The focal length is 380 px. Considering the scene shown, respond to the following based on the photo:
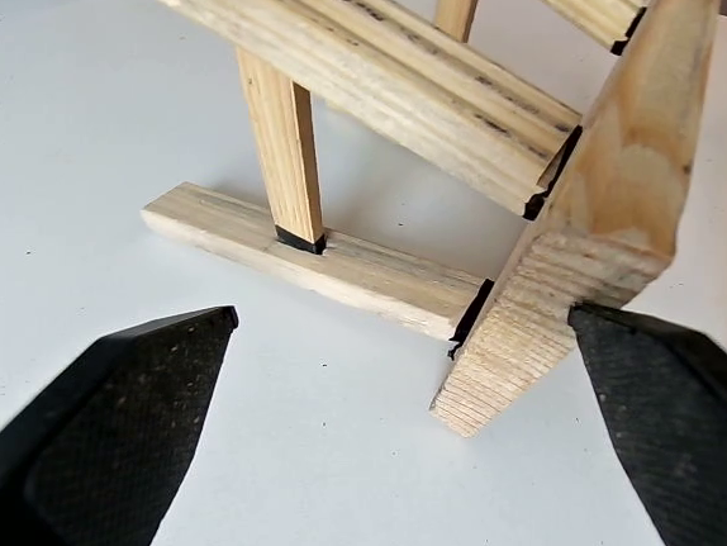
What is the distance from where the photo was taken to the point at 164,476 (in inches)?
2.86

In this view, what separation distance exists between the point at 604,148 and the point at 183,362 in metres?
0.112

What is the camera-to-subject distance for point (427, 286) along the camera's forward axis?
214 mm

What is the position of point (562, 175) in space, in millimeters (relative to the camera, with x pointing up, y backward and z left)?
(26, -100, -53)

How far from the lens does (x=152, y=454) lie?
7.0 centimetres

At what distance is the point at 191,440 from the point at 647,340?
9.1 cm

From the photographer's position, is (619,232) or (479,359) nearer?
(619,232)

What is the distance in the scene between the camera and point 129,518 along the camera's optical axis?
0.064 meters

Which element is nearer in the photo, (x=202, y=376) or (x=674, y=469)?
(x=674, y=469)

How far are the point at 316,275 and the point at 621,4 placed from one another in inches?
8.83

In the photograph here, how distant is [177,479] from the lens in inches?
3.03

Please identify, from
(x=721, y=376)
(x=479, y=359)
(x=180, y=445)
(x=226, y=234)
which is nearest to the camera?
(x=721, y=376)

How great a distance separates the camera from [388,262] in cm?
22.5

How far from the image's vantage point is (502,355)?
4.47 inches

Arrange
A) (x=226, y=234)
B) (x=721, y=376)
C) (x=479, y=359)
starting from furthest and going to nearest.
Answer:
(x=226, y=234)
(x=479, y=359)
(x=721, y=376)

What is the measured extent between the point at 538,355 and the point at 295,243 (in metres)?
0.158

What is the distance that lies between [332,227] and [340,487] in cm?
15.0

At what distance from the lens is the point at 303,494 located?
17.4 cm

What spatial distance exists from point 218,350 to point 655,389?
0.301 ft

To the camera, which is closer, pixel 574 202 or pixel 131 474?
pixel 131 474

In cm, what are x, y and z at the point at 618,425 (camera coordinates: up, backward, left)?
(-3.0, -7.3, -5.1)

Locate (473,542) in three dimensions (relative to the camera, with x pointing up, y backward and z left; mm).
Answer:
(-118, -160, -48)

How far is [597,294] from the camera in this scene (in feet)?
0.270
